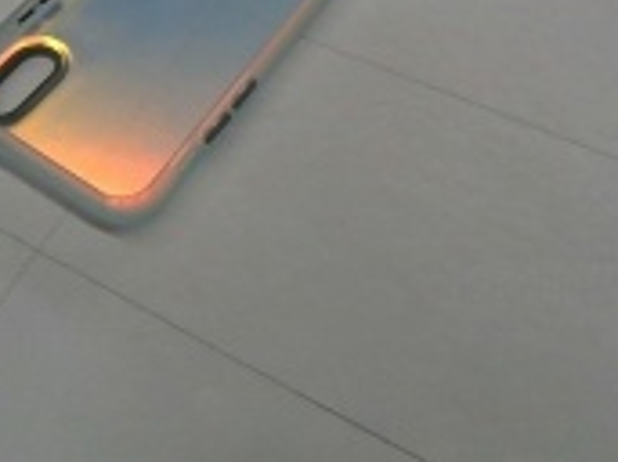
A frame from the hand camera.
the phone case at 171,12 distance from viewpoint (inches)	9.3
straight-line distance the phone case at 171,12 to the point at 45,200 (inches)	2.8
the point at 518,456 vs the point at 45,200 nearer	point at 518,456
